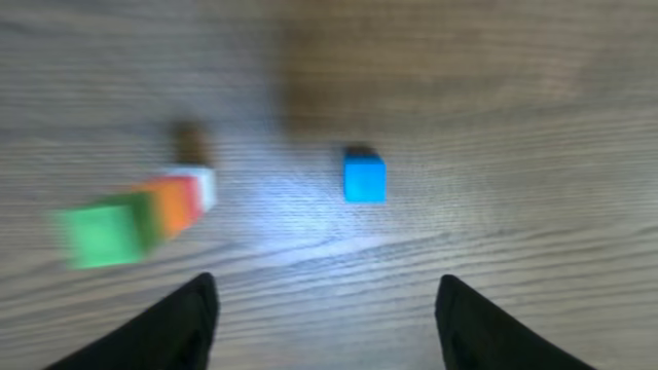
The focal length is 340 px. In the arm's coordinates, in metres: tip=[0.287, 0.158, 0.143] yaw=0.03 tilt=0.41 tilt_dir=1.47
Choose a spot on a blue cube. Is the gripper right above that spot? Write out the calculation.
Blue cube: at (364, 165)
Going straight down, the gripper lands at: (334, 185)
Offset right in the picture ≈ 0.021 m
Offset up in the picture ≈ 0.017 m
Picture right, in the arm's axes = (cos(yaw), sin(yaw)) = (cos(0.03), sin(0.03)) = (1.000, 0.030)
Picture up, in the arm's axes = (-sin(yaw), cos(yaw)) = (-0.030, 1.000)
Move = offset right × picture right + offset up × picture up = 0.021 × (1.000, 0.030) + 0.017 × (-0.030, 1.000) = (0.020, 0.018) m
Goal = tip + move = (0.287, 0.158) + (0.020, 0.018) = (0.307, 0.176) m
Distance to move = √(0.020² + 0.018²) = 0.027 m
Lined up (within 0.02 m)? 0.027 ≥ 0.02, so no
